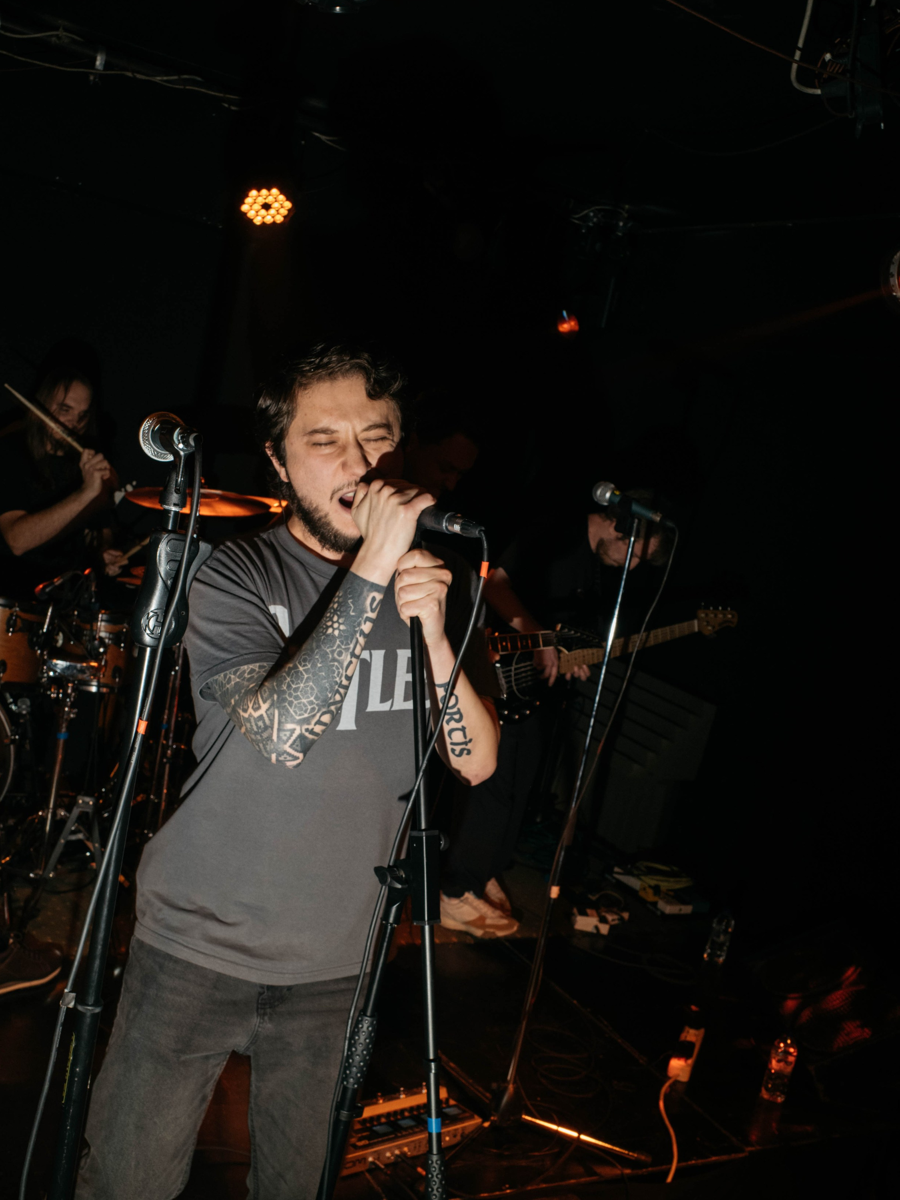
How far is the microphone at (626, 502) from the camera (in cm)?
255.0
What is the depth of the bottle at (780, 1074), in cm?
319.3
